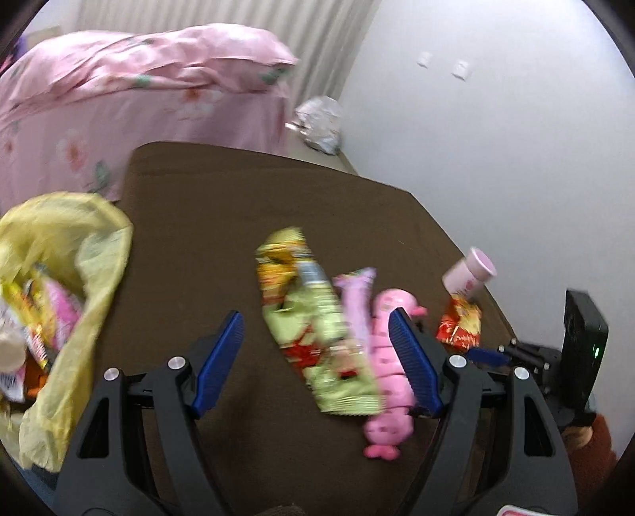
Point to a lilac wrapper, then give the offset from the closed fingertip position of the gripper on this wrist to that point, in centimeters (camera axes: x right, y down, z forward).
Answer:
[355, 301], offset (3.1, 0.3, 5.6)

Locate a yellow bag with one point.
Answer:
[75,278]

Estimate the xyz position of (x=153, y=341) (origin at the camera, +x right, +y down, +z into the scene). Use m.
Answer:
(-0.100, 0.055, 0.120)

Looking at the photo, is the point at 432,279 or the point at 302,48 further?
the point at 302,48

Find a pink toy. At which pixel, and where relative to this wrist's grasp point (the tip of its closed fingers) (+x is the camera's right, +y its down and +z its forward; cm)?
(390,400), offset (5.0, 6.3, 0.5)

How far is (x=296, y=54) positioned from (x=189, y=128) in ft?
6.243

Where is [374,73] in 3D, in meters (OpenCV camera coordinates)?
(0.427, -1.305, 1.377)

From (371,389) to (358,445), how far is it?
0.046 m

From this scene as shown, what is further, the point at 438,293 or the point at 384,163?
the point at 384,163

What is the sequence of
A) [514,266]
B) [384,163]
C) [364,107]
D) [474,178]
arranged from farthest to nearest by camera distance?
[364,107], [384,163], [474,178], [514,266]

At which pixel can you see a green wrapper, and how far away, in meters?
[317, 329], 0.150 meters

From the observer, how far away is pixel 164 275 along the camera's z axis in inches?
6.11

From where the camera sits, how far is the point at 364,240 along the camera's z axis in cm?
30.3

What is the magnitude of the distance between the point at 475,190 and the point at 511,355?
0.782 m

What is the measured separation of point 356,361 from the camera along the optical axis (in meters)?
0.136

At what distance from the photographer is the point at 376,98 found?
1.363 meters

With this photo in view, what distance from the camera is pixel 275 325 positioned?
161mm

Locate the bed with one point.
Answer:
[118,99]

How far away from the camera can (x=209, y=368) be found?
7.1cm

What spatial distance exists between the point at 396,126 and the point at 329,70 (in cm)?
110.3

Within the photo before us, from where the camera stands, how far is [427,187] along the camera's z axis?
100.4cm

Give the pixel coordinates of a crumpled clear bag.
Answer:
[321,123]

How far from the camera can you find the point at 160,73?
28.0 centimetres
